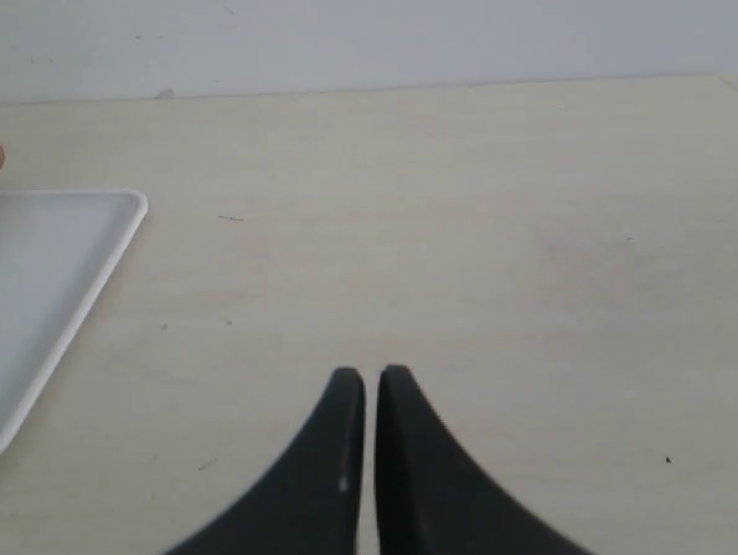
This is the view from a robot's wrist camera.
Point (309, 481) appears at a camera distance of 0.079 metres.
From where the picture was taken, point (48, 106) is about 0.672 metres away.
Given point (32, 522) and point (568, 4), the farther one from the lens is point (568, 4).
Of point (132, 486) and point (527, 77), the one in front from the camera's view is point (132, 486).
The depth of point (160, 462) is 0.310 metres.
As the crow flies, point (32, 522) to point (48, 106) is 0.524 metres.
